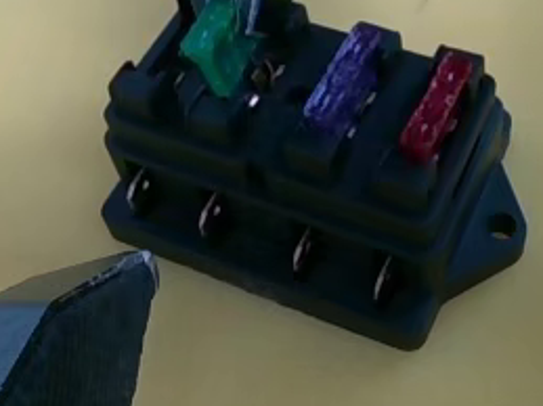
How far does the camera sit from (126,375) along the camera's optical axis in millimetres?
97

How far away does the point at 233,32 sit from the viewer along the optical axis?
0.13m

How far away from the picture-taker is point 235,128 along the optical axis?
13.4 centimetres

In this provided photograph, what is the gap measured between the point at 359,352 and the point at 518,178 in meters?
0.05

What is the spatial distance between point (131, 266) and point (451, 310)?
0.07 meters

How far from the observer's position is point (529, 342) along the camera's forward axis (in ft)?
0.47

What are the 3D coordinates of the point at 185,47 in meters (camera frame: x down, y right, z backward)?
(-0.024, -0.013, -0.130)

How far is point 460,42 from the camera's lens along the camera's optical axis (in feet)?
0.58

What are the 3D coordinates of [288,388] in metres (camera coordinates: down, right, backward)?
(0.032, 0.003, -0.143)

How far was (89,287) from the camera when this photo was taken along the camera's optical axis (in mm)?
86

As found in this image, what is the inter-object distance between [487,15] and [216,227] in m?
0.08

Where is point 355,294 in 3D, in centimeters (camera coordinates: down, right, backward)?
(1.6, 1.5, -13.9)

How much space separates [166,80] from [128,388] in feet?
0.19

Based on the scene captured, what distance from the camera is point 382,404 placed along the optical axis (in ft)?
0.46

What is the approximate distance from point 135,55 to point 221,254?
60 millimetres

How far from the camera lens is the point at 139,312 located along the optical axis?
10.3 cm

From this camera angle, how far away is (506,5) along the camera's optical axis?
0.18m
